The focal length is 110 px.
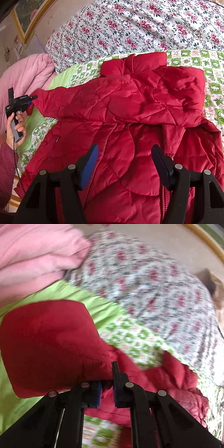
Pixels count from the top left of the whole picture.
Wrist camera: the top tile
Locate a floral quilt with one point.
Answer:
(147,26)

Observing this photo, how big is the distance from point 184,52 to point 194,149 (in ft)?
1.217

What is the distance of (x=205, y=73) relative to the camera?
0.749 ft

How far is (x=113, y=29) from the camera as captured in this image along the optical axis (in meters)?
0.367

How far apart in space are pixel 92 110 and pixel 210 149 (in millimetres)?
258

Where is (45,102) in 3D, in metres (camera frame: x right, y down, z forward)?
(-0.284, -0.043, 0.389)

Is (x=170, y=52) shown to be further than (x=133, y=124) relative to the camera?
Yes

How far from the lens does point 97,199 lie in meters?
0.124

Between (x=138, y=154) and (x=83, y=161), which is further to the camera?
(x=138, y=154)

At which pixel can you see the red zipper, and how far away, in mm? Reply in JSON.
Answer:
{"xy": [165, 203], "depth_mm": 86}

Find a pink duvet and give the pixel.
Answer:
(18,77)

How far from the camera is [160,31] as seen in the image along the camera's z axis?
295mm

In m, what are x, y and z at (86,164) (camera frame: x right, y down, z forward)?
(-0.023, 0.044, 0.081)

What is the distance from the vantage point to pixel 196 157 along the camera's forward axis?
4.18 inches

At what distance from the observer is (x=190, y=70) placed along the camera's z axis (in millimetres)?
188

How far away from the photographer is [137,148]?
16.9 centimetres

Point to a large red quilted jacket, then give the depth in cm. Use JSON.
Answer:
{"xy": [130, 109], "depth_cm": 20.5}

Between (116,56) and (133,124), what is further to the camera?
(116,56)

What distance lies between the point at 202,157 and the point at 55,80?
91.2cm

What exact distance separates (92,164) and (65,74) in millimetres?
717

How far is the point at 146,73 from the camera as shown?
25.7 centimetres
